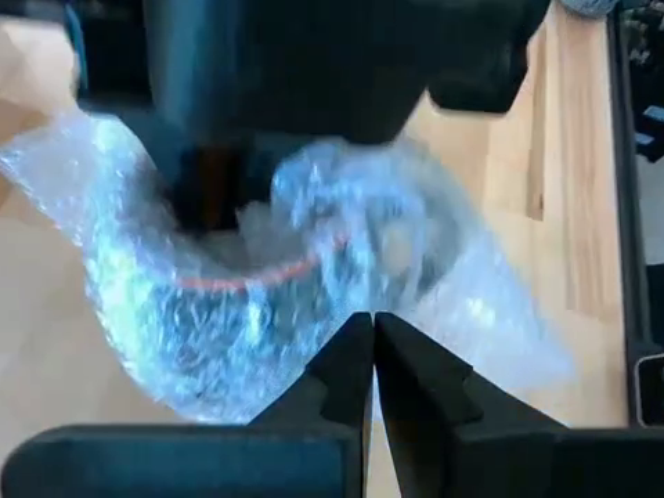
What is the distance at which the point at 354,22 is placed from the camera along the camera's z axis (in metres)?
0.068

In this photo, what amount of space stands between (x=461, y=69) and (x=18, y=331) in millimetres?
243

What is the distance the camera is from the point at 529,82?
14.83 inches

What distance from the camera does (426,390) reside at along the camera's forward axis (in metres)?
0.067

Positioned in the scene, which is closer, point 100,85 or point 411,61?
point 411,61

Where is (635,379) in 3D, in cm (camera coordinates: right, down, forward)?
(18.7, 8.1, 27.2)

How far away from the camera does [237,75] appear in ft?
0.230

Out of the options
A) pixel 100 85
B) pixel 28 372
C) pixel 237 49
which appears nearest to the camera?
pixel 237 49

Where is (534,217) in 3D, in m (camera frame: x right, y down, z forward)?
(0.145, -0.022, 0.320)

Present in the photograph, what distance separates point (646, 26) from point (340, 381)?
2.021 feet

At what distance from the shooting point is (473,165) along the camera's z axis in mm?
327

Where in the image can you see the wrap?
(262, 278)

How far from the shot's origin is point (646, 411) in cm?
26.0

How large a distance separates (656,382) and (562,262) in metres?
0.091

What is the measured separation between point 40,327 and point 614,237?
1.229 ft

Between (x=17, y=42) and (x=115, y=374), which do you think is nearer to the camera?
(x=115, y=374)

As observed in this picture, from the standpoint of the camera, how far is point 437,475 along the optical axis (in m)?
0.063

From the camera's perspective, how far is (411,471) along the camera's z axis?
0.075 m
